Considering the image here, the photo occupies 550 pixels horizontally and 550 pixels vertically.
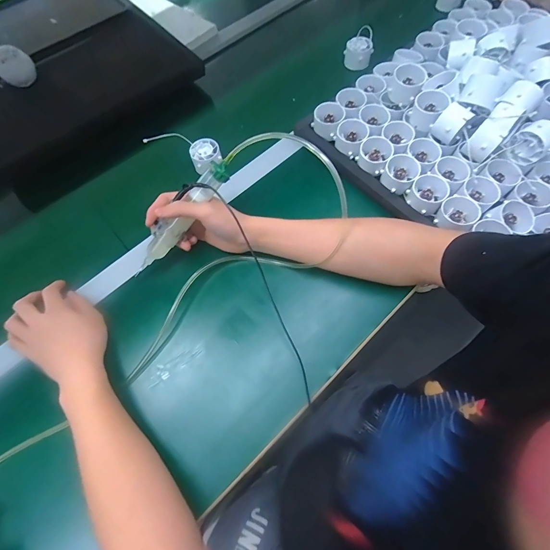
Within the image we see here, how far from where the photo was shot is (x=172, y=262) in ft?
1.431

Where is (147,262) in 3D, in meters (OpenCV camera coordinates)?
(-0.175, -0.017, 0.411)

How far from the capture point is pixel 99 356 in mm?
369

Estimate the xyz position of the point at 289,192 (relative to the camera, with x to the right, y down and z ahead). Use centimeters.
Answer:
(2.2, -12.6, 45.8)

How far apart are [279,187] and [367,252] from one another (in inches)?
6.71

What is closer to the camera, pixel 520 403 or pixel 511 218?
pixel 520 403

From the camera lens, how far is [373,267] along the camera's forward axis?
39.7 centimetres

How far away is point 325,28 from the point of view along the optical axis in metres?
0.583

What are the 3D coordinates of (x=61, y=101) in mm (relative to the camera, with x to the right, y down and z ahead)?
(-443, -360, 621)

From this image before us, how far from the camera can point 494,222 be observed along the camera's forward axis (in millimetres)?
409

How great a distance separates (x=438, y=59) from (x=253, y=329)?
1.873 ft

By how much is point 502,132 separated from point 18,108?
0.852 meters

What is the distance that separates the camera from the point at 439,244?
0.352 metres

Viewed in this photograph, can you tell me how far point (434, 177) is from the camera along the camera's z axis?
17.17 inches

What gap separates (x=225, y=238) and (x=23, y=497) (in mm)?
429

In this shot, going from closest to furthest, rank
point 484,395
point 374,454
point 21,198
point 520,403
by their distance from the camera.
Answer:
point 520,403, point 484,395, point 374,454, point 21,198

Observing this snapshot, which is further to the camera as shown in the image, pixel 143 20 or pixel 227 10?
pixel 227 10

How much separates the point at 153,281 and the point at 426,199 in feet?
1.358

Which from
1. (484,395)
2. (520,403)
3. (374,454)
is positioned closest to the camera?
(520,403)

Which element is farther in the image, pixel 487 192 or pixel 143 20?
pixel 143 20

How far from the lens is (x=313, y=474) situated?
1.564 feet

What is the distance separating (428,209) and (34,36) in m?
0.923

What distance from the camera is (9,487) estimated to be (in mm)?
382
